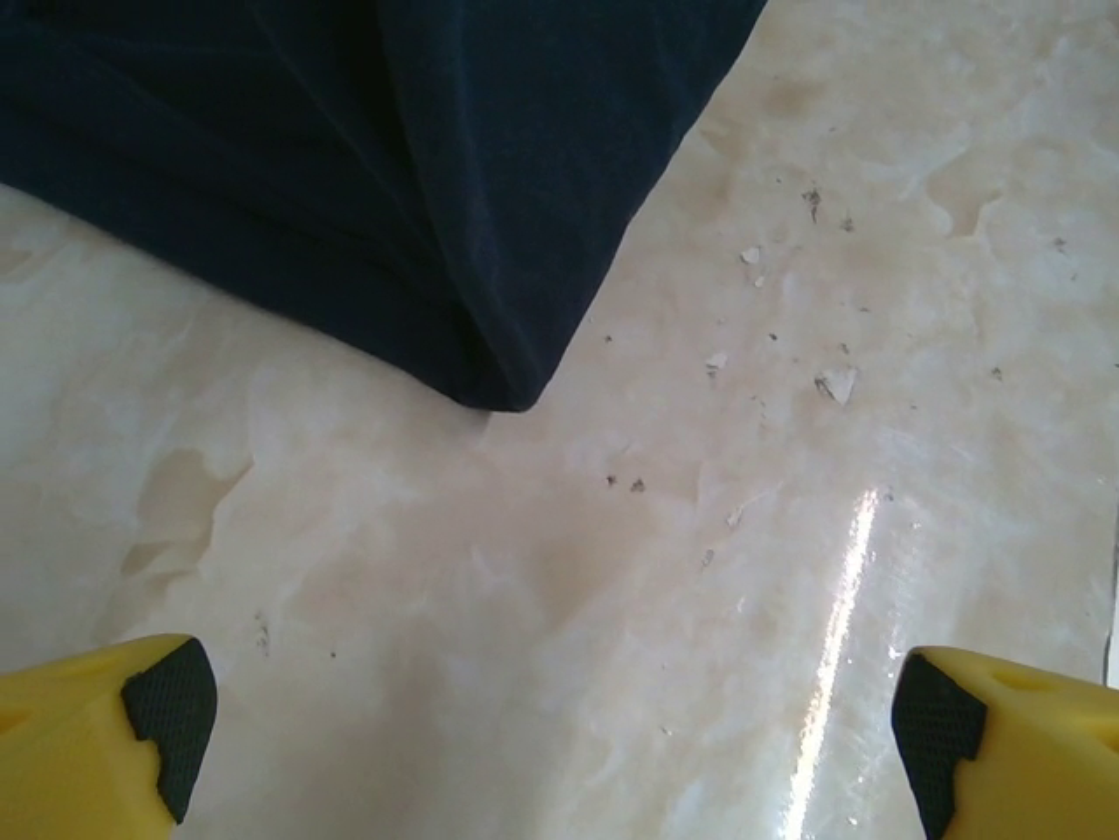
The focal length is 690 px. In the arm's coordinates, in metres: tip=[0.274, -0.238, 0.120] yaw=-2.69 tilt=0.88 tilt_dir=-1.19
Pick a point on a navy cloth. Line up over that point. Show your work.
Navy cloth: pixel (343, 196)
Going straight down, the gripper lands at: (519, 707)
Error right in the image ≈ -0.063 m
Error up in the image ≈ 0.155 m
Image right, in the arm's axes = (cos(yaw), sin(yaw)) = (cos(-2.69), sin(-2.69)) = (-0.900, -0.436)
Image up, in the arm's axes = (-sin(yaw), cos(yaw)) = (0.436, -0.900)
Move = error right · image right + error up · image up = -0.063 · (-0.900, -0.436) + 0.155 · (0.436, -0.900) = (0.124, -0.112) m
Target = tip + move = (0.274, -0.238) + (0.124, -0.112) = (0.398, -0.350) m
Distance to move = √(0.124² + (-0.112)²) = 0.167 m
Lined up already (within 0.02 m)? 0.167 ≥ 0.02, so no
